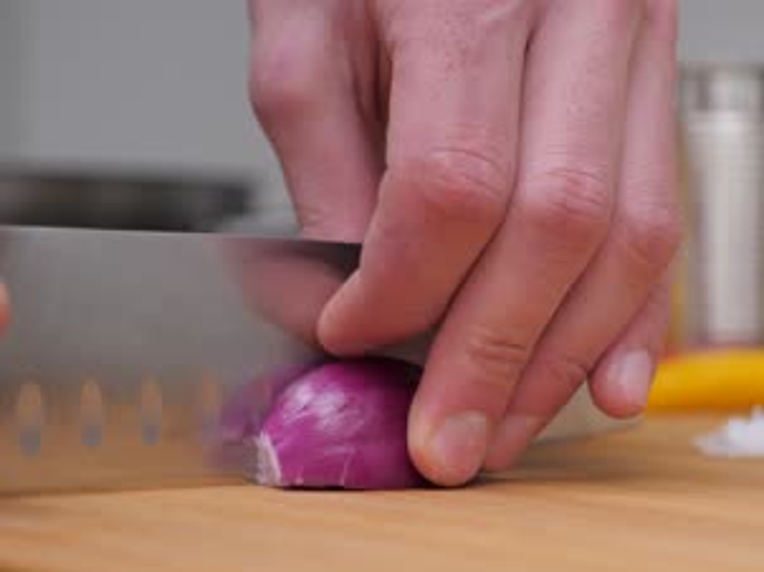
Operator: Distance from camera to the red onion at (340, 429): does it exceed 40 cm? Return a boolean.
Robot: True
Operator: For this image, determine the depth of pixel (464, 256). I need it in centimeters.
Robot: 60.5 cm.
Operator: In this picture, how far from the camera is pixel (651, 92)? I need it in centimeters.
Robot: 64.6 cm.
